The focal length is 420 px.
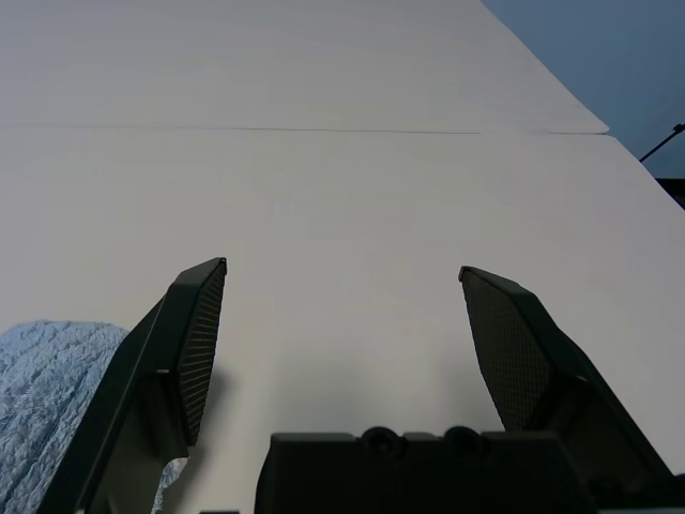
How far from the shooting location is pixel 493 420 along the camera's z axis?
18.1 cm

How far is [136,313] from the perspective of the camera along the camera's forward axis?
0.661ft

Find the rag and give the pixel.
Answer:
[47, 411]
